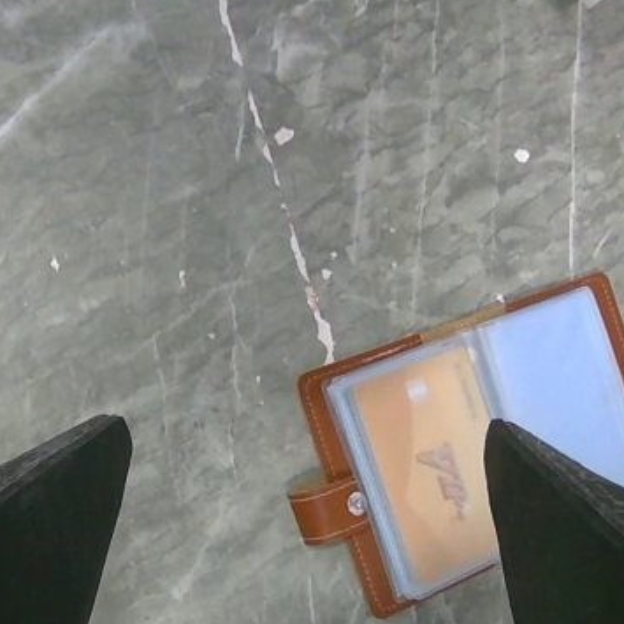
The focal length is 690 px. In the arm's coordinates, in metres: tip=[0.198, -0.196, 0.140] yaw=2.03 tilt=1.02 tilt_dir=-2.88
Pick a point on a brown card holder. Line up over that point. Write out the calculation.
Brown card holder: pixel (327, 507)
Where the gripper would land: (240, 436)
Gap right in the image ≈ 0.032 m
Gap up in the image ≈ -0.027 m
Image right, in the arm's axes = (cos(yaw), sin(yaw)) = (cos(2.03), sin(2.03)) = (-0.443, 0.896)
Image up, in the arm's axes = (-sin(yaw), cos(yaw)) = (-0.896, -0.443)
Move = gap right · image right + gap up · image up = 0.032 · (-0.443, 0.896) + (-0.027) · (-0.896, -0.443) = (0.010, 0.041) m
New position = tip + move = (0.198, -0.196) + (0.010, 0.041) = (0.208, -0.155) m
Length of the move = √(0.010² + 0.041²) = 0.042 m
Lined up already (within 0.02 m)? 0.042 ≥ 0.02, so no
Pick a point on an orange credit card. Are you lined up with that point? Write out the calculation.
Orange credit card: pixel (422, 410)
Where the gripper would land: (240, 436)
Gap right in the image ≈ 0.072 m
Gap up in the image ≈ 0.011 m
Image right, in the arm's axes = (cos(yaw), sin(yaw)) = (cos(2.03), sin(2.03)) = (-0.443, 0.896)
Image up, in the arm's axes = (-sin(yaw), cos(yaw)) = (-0.896, -0.443)
Move = gap right · image right + gap up · image up = 0.072 · (-0.443, 0.896) + 0.011 · (-0.896, -0.443) = (-0.042, 0.060) m
New position = tip + move = (0.198, -0.196) + (-0.042, 0.060) = (0.156, -0.136) m
Length of the move = √((-0.042)² + 0.060²) = 0.073 m
Lined up (within 0.02 m)? 0.073 ≥ 0.02, so no
